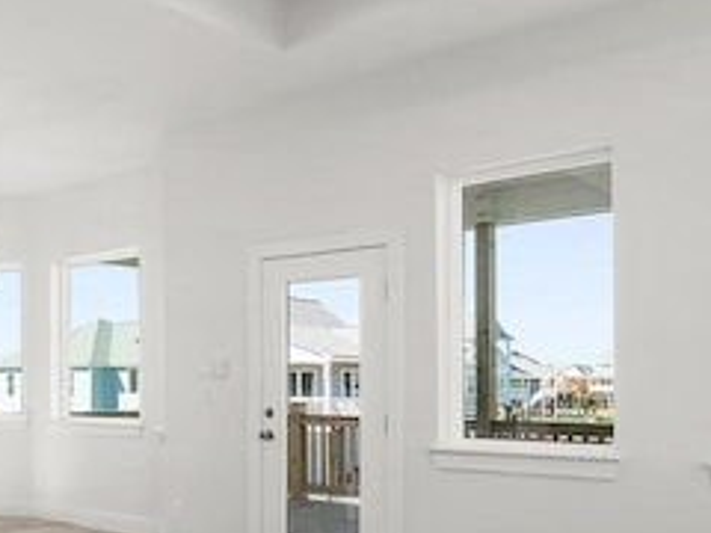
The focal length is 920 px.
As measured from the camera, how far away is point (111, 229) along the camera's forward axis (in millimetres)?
7838

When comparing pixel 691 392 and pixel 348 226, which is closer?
pixel 691 392

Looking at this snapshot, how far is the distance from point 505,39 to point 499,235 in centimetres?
97

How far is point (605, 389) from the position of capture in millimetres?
4800

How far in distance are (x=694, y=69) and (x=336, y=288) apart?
206cm

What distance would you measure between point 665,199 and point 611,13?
0.92m

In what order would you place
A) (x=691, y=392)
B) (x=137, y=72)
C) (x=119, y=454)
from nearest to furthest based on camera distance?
1. (x=691, y=392)
2. (x=137, y=72)
3. (x=119, y=454)

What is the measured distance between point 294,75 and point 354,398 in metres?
1.86

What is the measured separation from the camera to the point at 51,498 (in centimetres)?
792

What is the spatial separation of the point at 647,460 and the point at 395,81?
2.37 m

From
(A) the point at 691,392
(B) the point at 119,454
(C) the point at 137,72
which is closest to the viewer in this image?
(A) the point at 691,392

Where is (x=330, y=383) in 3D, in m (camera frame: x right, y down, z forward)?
(-0.16, 0.70, 5.54)

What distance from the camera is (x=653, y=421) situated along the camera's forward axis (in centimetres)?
451

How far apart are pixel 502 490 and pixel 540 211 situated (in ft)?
4.70

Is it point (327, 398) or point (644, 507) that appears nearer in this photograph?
point (644, 507)

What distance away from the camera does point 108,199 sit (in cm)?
788

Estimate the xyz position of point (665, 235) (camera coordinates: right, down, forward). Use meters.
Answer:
(1.32, -0.11, 4.58)

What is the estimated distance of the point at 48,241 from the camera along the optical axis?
8297 mm

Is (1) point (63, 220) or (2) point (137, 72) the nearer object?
(2) point (137, 72)

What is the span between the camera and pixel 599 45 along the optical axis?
191 inches

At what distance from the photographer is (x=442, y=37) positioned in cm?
504

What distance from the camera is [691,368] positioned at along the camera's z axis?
4462 millimetres

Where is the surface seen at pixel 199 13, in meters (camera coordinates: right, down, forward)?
(-0.77, -1.21, 4.57)
